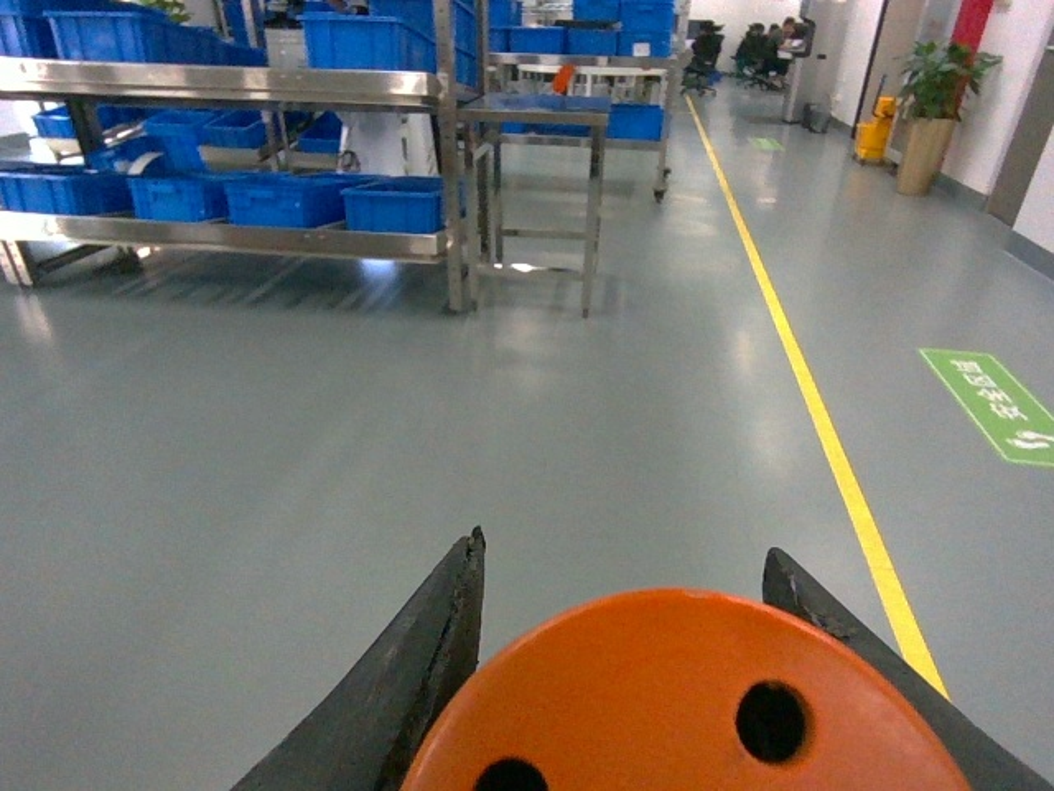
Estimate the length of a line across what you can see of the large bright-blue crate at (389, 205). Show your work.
Actual span ~ 35.0 cm
Edge pixels: (346, 205), (442, 205)
Span in pixels = 442 - 346 = 96 px
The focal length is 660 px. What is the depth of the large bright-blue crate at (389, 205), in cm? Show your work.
Distance = focal length * actual span / span in pixels = 660 * 35.0 / 96 = 240.6 cm
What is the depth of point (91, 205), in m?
2.571
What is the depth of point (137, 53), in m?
2.224
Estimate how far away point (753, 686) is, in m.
0.060
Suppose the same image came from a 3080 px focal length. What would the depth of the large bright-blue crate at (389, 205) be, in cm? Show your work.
Distance = focal length * actual span / span in pixels = 3080 * 35.0 / 96 = 1122.9 cm
